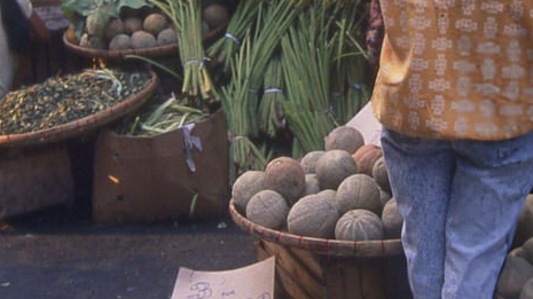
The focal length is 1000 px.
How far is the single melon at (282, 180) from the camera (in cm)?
366.8
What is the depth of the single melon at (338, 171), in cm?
372.7
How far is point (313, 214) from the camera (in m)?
3.43
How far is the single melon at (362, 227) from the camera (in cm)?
336.3
